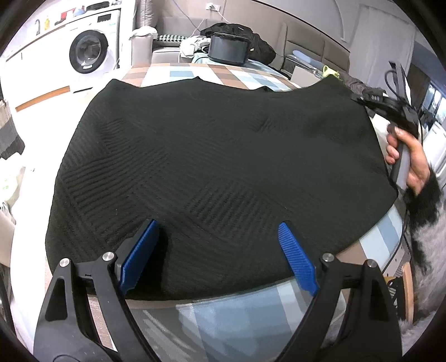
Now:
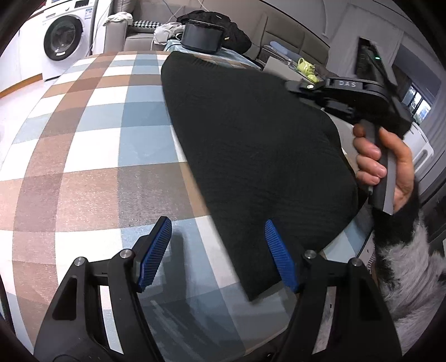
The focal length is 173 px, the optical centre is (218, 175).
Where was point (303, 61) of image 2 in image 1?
[327, 69]
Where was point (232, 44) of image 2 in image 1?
[257, 56]
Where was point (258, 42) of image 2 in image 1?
[281, 52]
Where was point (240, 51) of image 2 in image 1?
[266, 62]
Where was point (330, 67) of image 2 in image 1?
[353, 73]
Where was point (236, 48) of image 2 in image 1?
[261, 59]
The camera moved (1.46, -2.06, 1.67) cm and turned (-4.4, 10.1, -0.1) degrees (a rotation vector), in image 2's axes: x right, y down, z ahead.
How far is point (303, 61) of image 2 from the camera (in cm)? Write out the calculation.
Match in image 1: (327, 69)
Lens distortion: too large to triangulate
Depth ~ 94.4 cm
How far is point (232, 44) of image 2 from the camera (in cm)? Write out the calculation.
Match in image 1: (257, 56)
Lens distortion: too large to triangulate
Depth ~ 147.3 cm
